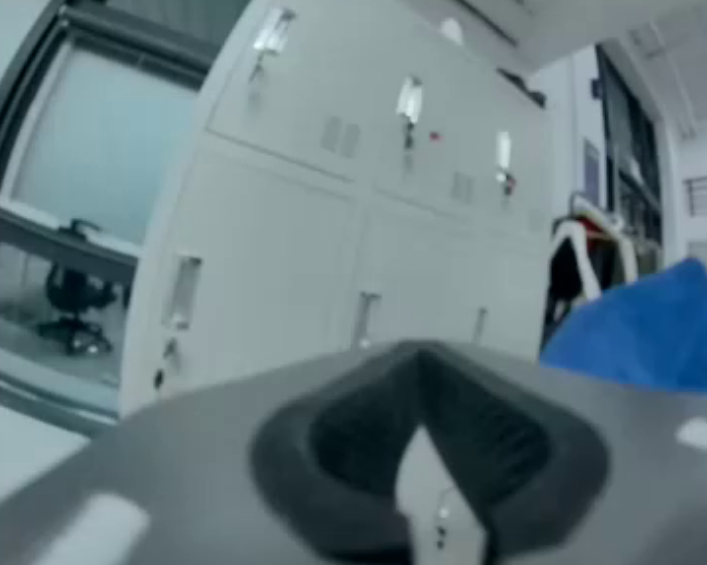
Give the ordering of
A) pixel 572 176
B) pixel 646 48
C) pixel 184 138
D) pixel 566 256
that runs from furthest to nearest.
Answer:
pixel 646 48 → pixel 572 176 → pixel 566 256 → pixel 184 138

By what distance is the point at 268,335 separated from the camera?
48.1 cm

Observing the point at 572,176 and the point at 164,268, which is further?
the point at 572,176

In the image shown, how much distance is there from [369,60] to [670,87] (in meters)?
5.585

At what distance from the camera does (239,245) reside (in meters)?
0.447

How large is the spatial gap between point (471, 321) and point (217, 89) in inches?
26.20

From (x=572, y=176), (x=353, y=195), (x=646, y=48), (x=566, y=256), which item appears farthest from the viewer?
(x=646, y=48)

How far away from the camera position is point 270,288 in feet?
1.552

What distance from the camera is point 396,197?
1.753ft

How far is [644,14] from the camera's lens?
57.7cm

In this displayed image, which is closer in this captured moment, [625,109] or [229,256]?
[229,256]

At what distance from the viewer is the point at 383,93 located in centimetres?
49.3

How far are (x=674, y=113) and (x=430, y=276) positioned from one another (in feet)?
20.167

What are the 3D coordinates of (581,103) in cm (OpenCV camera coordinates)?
(183.8, -137.3, 163.9)

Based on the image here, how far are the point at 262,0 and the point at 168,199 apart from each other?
38.3 centimetres

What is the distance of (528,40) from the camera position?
113.4 centimetres

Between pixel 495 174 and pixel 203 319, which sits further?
pixel 495 174

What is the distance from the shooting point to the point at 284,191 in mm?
459

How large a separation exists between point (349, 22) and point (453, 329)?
0.678 metres

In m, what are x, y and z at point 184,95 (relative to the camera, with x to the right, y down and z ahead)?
(-0.714, -0.684, 0.985)

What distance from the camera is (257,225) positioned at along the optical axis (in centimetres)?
45.2

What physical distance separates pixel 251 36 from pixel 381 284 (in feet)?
1.621

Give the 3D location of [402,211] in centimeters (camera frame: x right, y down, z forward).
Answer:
(9.1, -13.2, 54.3)
